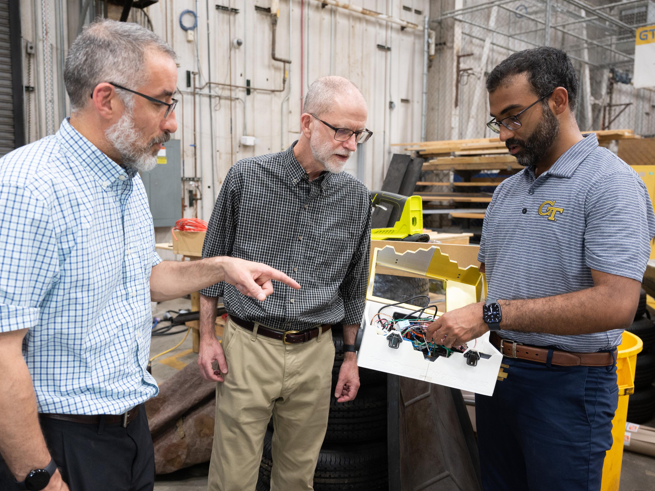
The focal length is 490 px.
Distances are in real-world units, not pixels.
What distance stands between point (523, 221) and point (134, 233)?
1.27 meters

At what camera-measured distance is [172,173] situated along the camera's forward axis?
6.12 meters

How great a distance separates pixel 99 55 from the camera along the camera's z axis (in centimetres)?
120

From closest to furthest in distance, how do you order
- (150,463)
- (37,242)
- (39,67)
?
(37,242) < (150,463) < (39,67)

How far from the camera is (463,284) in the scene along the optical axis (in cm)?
203

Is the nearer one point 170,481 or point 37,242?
point 37,242

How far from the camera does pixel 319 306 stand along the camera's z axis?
6.53ft

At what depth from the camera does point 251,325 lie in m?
1.97

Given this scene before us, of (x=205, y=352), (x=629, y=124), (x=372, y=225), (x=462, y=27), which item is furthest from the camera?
(x=629, y=124)

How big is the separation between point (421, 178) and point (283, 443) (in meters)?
7.85

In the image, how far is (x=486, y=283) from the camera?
1.99 metres

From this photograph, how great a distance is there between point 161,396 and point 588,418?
93.3 inches

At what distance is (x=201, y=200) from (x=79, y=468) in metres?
5.60

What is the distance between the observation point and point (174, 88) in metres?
1.33

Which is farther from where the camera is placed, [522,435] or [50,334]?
[522,435]

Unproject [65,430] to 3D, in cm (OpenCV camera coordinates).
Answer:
(-64, 45, 117)

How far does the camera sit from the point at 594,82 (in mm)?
12579

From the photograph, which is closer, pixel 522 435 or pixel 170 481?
pixel 522 435

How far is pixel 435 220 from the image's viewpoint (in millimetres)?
8872

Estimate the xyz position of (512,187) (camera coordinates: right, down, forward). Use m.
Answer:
(0.70, -0.22, 1.86)

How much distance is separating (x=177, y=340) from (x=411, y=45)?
6.81 metres

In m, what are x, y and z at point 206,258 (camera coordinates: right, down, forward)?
(-0.40, 0.04, 1.58)

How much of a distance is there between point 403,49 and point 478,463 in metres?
8.10
